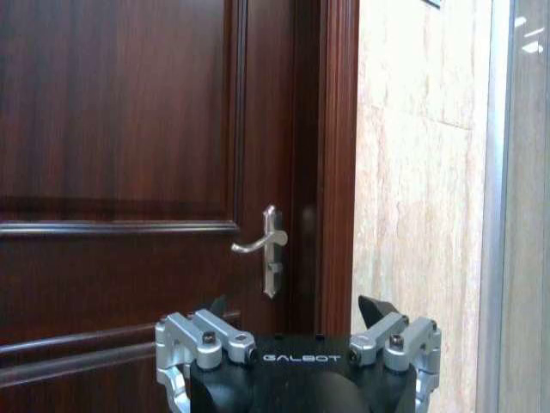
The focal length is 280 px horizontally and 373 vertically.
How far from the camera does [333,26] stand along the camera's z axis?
53.0 centimetres

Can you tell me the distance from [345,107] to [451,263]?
0.45 meters

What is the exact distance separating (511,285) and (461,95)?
0.40 meters

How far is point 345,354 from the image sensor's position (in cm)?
12.6

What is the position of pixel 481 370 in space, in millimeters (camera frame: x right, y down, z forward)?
(565, 339, 777)

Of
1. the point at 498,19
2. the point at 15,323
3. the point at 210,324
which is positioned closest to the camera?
the point at 210,324

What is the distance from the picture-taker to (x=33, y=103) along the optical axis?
0.42 m

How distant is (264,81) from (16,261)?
1.571ft

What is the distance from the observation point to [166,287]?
0.51 metres

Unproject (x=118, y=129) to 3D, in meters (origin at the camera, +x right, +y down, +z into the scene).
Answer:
(-0.276, -0.102, 0.472)

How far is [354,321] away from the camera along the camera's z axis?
0.58m

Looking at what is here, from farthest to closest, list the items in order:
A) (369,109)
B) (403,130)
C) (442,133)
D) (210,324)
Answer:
(442,133) > (403,130) > (369,109) > (210,324)

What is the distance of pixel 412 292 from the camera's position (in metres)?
0.66

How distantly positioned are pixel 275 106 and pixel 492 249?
67.7cm

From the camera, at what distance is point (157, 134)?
0.50 meters

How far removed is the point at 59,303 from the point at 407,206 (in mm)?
689

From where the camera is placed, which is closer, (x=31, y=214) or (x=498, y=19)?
(x=31, y=214)

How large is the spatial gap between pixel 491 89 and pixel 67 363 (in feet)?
3.58

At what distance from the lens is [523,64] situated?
75.6cm

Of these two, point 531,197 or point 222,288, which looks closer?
point 222,288

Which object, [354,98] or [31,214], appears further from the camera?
[354,98]

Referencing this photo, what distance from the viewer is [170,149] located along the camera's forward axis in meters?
0.51

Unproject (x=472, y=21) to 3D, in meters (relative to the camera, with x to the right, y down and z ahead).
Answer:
(0.516, -0.378, 0.745)
